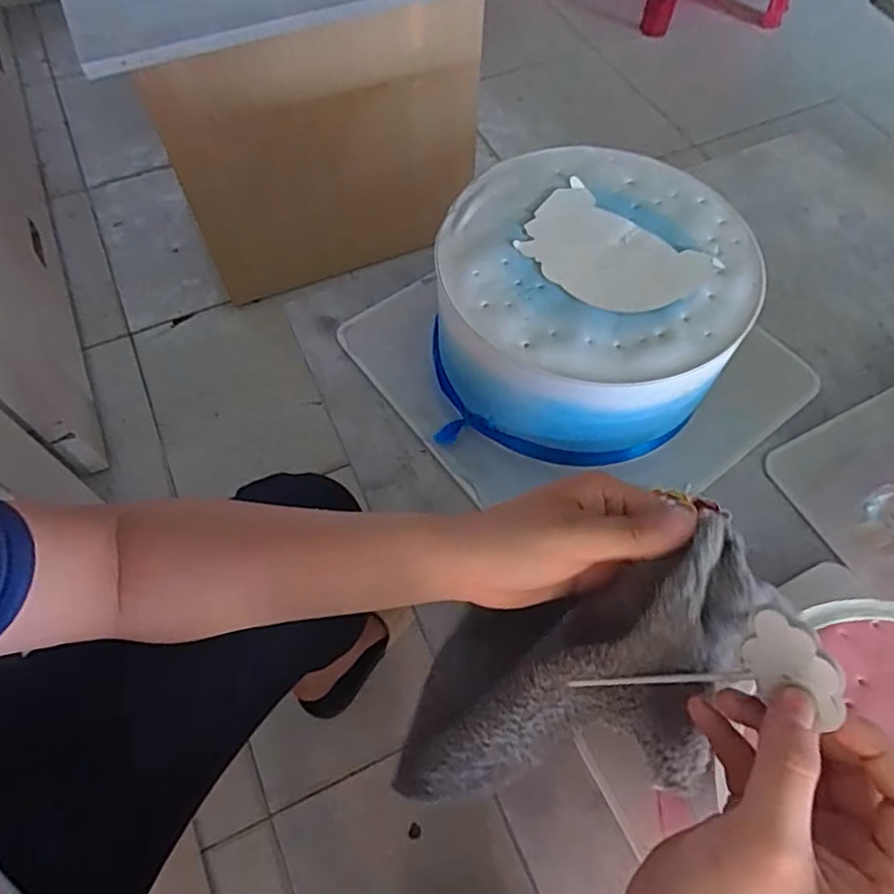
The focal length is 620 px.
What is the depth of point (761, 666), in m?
0.239
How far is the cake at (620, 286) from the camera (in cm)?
43.0
